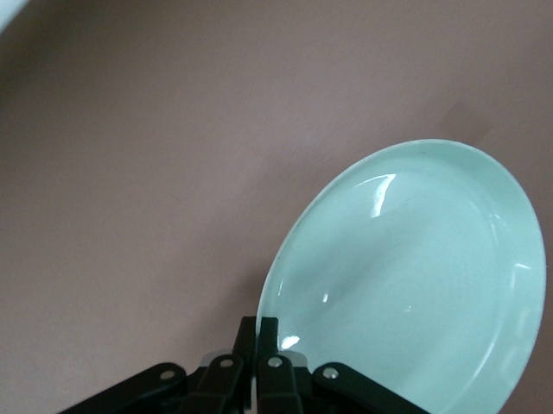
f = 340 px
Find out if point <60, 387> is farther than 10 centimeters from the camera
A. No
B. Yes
B
